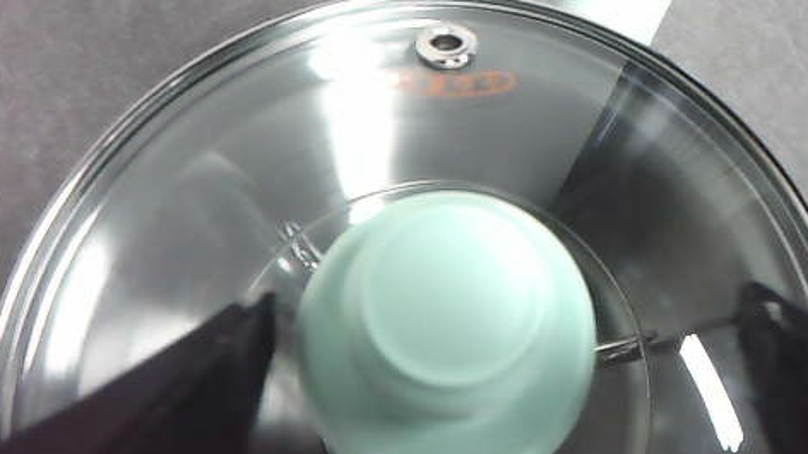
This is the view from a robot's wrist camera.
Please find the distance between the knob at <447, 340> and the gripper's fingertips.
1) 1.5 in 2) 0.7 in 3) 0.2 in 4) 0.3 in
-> 2)
